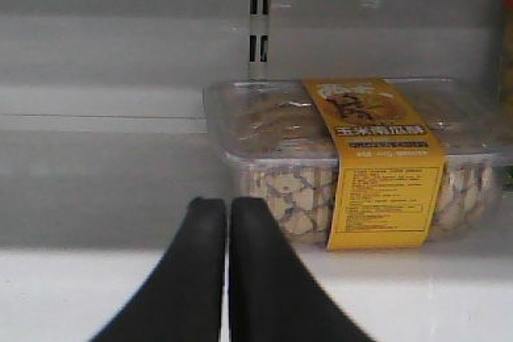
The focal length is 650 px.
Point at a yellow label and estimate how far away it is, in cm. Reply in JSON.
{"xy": [391, 155], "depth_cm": 44.5}
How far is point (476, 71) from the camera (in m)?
0.650
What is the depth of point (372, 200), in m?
0.462
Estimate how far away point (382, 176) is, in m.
0.451
